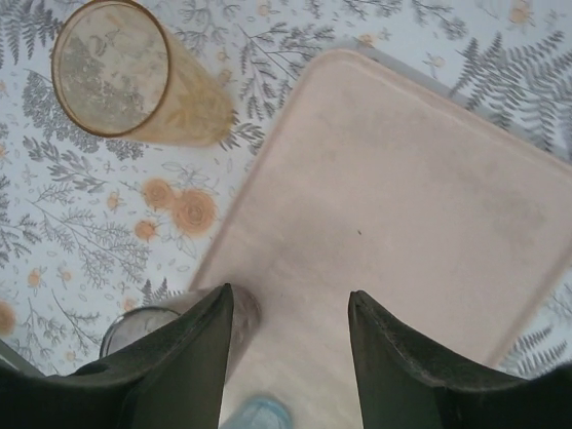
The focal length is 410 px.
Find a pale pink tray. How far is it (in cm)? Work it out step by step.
Pixel: (385, 192)
Opposite edges: (230, 214), (499, 359)
Size in the image = √((499 - 230)² + (359 - 214)²) = 306 px
Actual size ≈ 27.2 cm
Depth = focal length × actual size / size in the image = 410 × 27.2 / 306 = 36.4 cm
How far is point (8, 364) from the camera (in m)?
0.46
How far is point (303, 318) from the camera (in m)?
0.38
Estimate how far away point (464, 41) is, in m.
0.33
